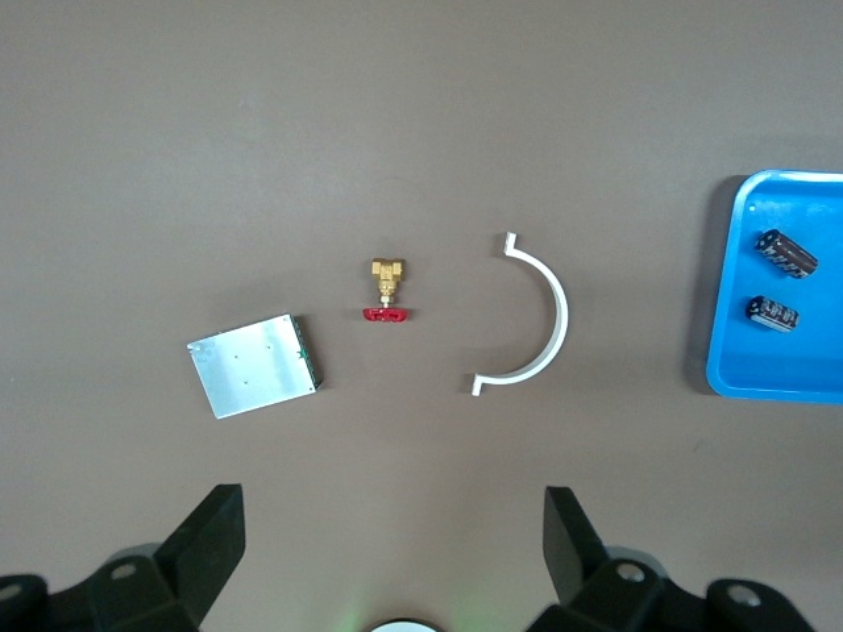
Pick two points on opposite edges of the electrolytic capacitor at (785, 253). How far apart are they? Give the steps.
Real size ≈ 6.8 cm
Opposite edges: (762, 236), (810, 273)
Size in pixels = √((810 − 762)² + (273 − 236)²) = 61 px
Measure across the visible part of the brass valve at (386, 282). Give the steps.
Real size ≈ 5.5 cm
Opposite edges: (384, 307), (388, 260)
Size in pixels = √((388 − 384)² + (307 − 260)²) = 47 px
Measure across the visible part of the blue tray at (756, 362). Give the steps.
Real size ≈ 26.4 cm
Opposite edges: (775, 170), (775, 399)
Size in pixels = 399 − 170 = 229 px
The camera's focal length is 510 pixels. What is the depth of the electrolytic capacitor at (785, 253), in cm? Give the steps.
Distance from the camera = focal length × real size / size in pixels = 510 × 6.8 / 61 = 56.9 cm
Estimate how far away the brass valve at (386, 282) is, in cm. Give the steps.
Distance from the camera = focal length × real size / size in pixels = 510 × 5.5 / 47 = 59.7 cm
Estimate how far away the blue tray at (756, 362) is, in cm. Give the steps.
Distance from the camera = focal length × real size / size in pixels = 510 × 26.4 / 229 = 58.8 cm
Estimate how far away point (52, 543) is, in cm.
69.1
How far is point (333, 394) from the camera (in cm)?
64.4
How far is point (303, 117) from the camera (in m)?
0.58
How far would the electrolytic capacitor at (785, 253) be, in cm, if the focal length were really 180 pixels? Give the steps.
Distance from the camera = focal length × real size / size in pixels = 180 × 6.8 / 61 = 20.1 cm
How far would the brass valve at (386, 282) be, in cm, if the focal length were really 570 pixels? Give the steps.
Distance from the camera = focal length × real size / size in pixels = 570 × 5.5 / 47 = 66.7 cm
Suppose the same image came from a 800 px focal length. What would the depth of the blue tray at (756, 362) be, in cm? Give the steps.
Distance from the camera = focal length × real size / size in pixels = 800 × 26.4 / 229 = 92.2 cm
